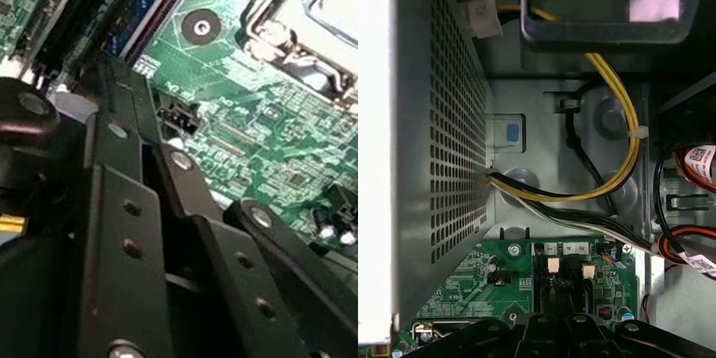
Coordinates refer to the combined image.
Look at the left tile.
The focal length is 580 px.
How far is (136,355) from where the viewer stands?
0.069 meters

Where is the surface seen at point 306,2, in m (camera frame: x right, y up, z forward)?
(0.037, 0.053, 0.176)

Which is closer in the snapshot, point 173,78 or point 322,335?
point 322,335

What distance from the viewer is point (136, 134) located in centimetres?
12.7

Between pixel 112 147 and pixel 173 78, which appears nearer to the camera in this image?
pixel 112 147

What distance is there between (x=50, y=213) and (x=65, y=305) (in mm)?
40

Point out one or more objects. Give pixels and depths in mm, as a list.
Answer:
- green motherboard (261, 123): 204 mm

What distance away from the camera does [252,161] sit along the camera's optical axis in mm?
213

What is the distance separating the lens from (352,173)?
22.1cm

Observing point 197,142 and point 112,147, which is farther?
point 197,142

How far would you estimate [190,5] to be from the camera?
17.6 centimetres

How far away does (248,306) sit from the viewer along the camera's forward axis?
89mm

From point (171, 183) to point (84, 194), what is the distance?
1.19 inches

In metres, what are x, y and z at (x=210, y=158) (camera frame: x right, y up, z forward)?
(0.011, 0.007, 0.210)

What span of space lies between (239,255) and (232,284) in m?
0.010

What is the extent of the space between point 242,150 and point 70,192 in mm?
109

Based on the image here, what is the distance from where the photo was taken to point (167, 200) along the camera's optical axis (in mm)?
117

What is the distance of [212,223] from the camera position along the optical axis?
107 mm
